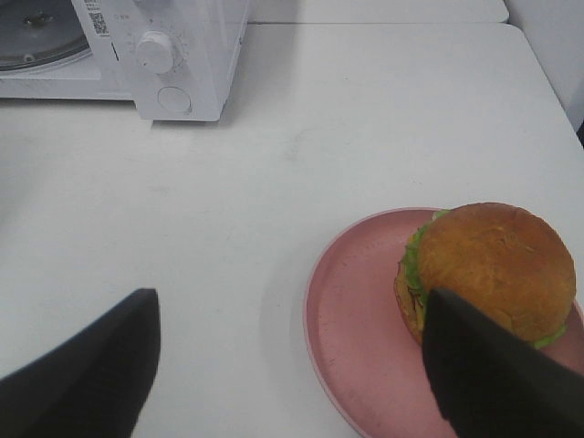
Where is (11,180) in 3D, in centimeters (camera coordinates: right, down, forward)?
(-30.0, -2.3, 49.3)

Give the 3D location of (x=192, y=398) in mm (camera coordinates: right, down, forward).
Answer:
(-75, 148, 345)

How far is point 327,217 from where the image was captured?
45.0cm

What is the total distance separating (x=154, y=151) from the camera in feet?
1.692

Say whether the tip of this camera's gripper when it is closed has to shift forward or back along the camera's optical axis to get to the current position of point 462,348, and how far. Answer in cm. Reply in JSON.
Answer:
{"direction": "back", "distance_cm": 2.1}

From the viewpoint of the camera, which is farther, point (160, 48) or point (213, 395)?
point (160, 48)

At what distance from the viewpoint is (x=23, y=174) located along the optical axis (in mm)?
498

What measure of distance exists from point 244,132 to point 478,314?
453 millimetres

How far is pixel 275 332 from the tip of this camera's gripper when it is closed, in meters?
0.267

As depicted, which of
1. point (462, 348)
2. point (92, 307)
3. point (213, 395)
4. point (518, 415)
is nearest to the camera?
point (518, 415)

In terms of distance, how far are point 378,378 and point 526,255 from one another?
142 millimetres

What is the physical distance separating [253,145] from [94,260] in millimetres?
205

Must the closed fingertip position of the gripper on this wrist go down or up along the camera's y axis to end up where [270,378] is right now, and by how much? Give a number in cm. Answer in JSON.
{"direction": "down", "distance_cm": 10.5}

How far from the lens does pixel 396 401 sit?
33.6cm

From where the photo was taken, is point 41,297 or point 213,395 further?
point 41,297

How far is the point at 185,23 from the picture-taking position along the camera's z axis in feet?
1.416

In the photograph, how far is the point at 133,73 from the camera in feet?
1.572

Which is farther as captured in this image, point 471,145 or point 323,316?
point 471,145

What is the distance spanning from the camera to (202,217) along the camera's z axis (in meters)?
0.454

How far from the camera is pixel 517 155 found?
0.500 m

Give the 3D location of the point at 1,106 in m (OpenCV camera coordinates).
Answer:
(-0.361, -0.119, 0.573)

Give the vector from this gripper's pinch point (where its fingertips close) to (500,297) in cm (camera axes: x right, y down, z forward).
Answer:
(13.1, 2.9, 16.9)

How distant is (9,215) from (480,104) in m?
0.536

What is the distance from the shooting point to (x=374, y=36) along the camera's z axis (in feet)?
2.154

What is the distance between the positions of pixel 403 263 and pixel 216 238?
180 millimetres

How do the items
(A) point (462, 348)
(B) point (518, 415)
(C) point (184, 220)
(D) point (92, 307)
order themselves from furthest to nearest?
(C) point (184, 220)
(D) point (92, 307)
(A) point (462, 348)
(B) point (518, 415)

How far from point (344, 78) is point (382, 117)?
0.292 feet
